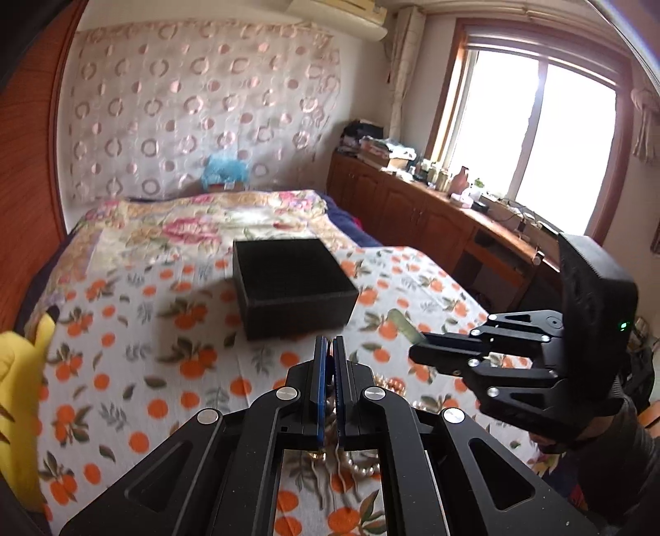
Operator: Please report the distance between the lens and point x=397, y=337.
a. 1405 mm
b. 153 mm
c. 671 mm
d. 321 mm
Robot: d. 321 mm
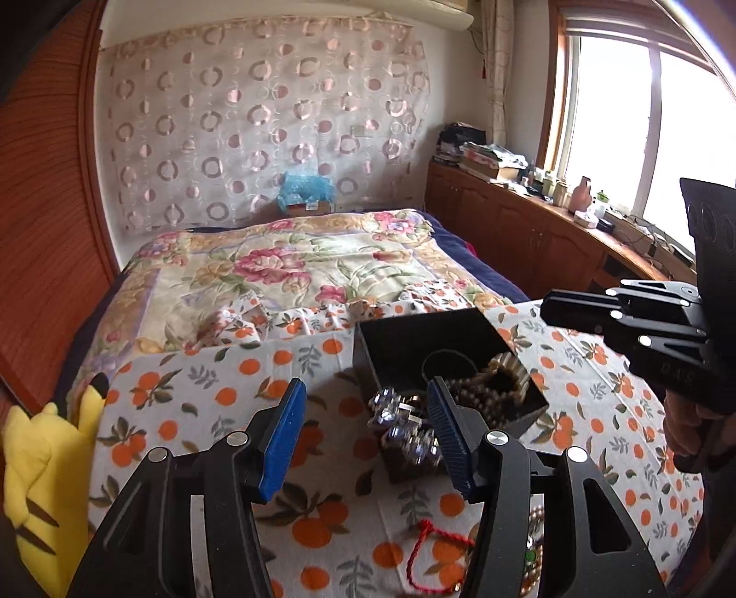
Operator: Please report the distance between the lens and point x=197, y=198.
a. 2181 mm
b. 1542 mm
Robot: b. 1542 mm
